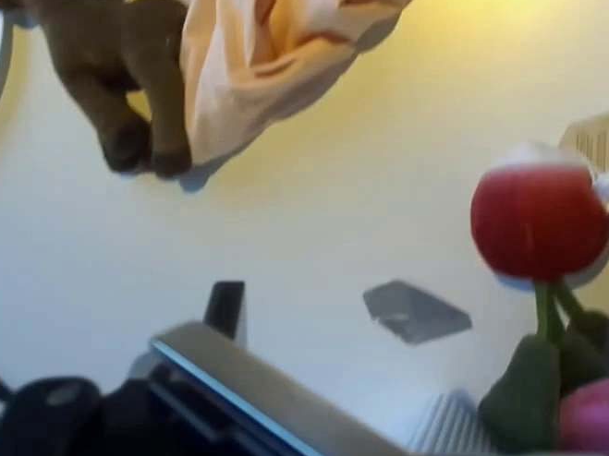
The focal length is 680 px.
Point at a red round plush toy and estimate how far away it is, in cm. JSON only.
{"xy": [539, 214], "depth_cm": 38.2}
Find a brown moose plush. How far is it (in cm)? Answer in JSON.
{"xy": [111, 36], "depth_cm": 47.3}
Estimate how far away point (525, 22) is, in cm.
42.8
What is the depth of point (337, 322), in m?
0.50
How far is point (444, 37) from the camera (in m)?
0.45
